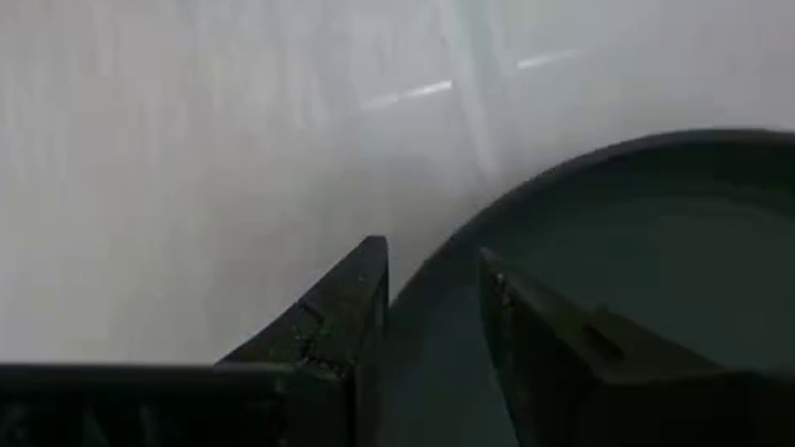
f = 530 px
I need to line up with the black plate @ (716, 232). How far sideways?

Right 0.084 m.

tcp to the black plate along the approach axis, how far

0.035 m.

